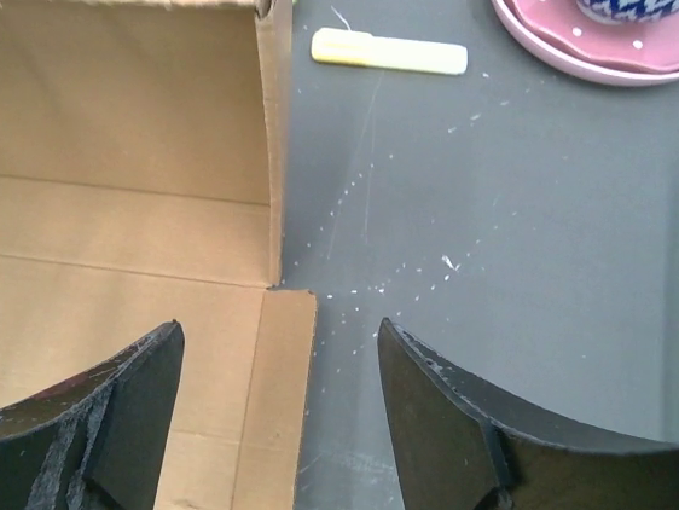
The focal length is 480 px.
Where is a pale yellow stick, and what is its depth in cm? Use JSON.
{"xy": [389, 52], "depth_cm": 35.6}
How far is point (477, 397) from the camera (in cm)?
8.9
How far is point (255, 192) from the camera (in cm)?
30.8
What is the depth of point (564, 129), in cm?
34.6
